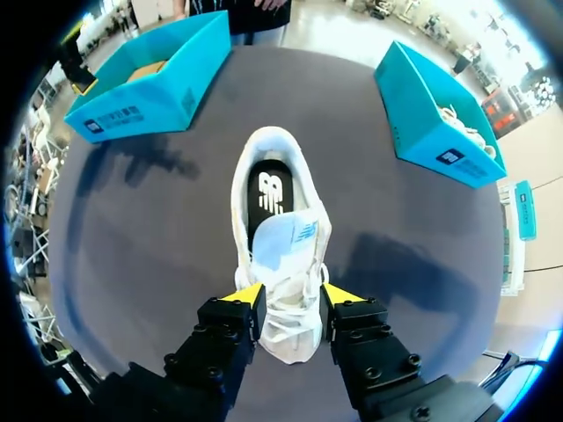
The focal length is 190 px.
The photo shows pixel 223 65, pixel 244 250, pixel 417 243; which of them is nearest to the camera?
pixel 244 250

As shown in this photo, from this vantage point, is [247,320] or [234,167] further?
[234,167]

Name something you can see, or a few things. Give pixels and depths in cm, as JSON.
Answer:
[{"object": "black insole", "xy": [268, 198], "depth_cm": 22.8}, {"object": "white shoe", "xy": [290, 265], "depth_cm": 13.9}]

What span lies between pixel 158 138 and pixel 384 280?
488mm

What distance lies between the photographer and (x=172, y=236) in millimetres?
241

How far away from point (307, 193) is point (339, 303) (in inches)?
4.98

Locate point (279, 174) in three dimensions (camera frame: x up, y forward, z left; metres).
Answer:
(0.054, 0.234, 0.019)

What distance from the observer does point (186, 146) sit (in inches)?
10.60

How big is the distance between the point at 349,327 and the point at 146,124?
1.338ft

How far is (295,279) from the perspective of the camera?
142 mm

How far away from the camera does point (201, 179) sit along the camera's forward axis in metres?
0.263

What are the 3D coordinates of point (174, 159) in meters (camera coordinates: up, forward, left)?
(0.098, 0.262, 0.207)

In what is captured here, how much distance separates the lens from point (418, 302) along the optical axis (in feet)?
0.888

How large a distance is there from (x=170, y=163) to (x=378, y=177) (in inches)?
14.58

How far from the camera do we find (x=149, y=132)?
257 millimetres

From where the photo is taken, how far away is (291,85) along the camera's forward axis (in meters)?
0.322

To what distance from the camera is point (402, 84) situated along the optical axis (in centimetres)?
26.5

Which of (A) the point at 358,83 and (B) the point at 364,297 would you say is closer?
(B) the point at 364,297
